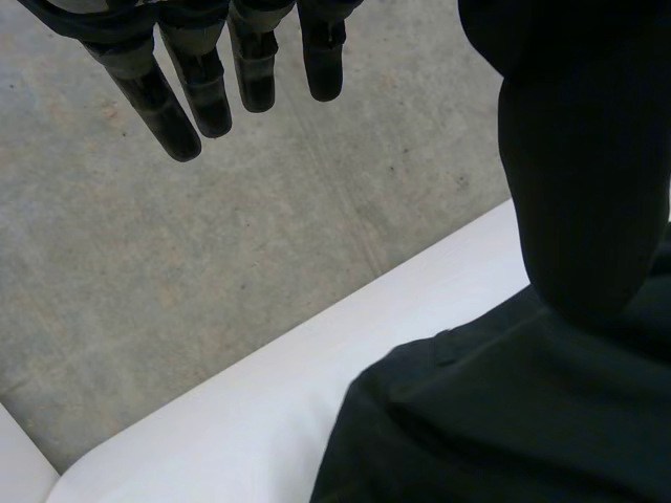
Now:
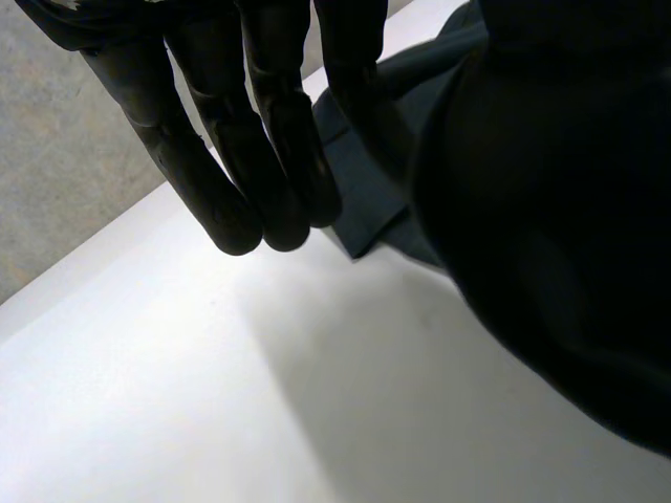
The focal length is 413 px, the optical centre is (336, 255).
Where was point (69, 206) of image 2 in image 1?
[170, 366]
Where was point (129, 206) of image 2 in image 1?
[220, 370]
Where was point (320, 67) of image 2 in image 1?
[406, 260]
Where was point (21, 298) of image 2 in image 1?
[107, 450]
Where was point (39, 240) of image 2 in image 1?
[136, 394]
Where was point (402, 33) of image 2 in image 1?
[484, 242]
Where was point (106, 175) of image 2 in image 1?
[207, 340]
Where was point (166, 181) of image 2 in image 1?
[256, 350]
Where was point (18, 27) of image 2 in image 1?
[173, 224]
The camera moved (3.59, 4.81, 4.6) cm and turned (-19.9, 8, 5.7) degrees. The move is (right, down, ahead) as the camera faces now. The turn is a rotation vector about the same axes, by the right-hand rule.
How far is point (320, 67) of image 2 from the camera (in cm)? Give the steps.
Match in image 1: (406, 260)
Lens distortion: small
Corrected for the turn = (406, 260) rotated by (19.9, -8, -5.7) degrees = (342, 108)
Shift in y = 108 - 67 = 41 px
Pixels from centre = 108 - 255 = -147 px
Depth = (focal length * move down - pixels from centre * move ahead) / shift = (413 * 4.81 - (-147) * 4.6) / 41 = (1986.53 - (-676.2)) / 41 = 2662.73 / 41 = 64.9 cm
